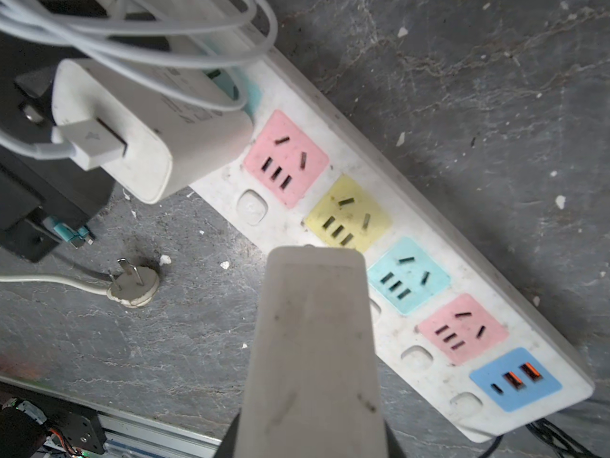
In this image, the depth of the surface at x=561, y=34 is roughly 14 cm.
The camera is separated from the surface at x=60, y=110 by 12 cm.
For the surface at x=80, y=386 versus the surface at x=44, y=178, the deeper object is the surface at x=80, y=386.
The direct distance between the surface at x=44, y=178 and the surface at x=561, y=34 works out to 22 cm.
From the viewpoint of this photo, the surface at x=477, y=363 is 18 cm away.
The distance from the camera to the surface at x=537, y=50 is 14 cm.
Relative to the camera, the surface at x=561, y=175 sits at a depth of 15 cm.
